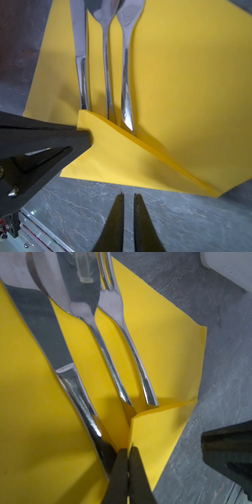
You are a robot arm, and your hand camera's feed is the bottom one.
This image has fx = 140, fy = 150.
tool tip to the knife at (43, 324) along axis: 0.017 meters.
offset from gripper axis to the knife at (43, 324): Left: 0.042 meters, up: 0.077 meters.
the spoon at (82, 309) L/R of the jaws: Left.
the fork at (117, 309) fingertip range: 0.095 meters.
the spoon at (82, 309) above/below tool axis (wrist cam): Up: 0.083 meters.
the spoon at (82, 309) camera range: 0.085 meters.
